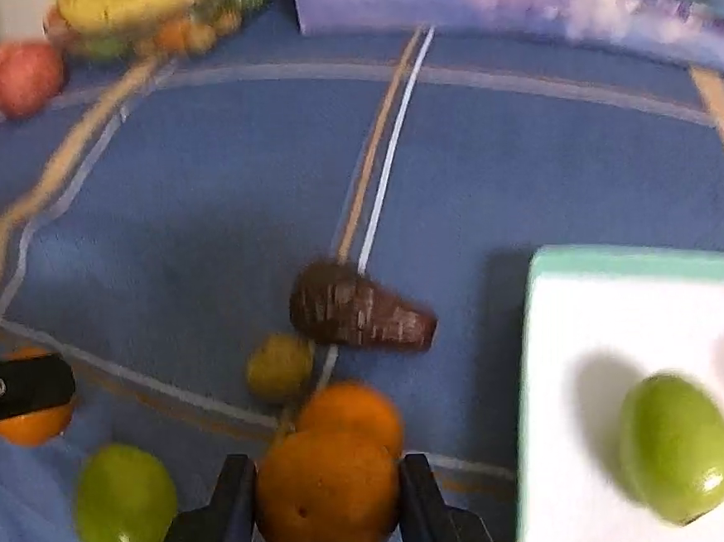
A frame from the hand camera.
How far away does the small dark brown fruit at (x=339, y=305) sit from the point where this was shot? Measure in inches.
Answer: 6.8 in
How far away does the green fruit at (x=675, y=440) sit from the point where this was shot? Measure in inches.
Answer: 4.6 in
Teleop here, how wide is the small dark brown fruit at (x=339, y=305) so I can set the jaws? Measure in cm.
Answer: 2.4 cm
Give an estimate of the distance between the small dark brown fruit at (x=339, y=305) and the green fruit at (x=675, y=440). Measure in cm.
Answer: 11.7 cm
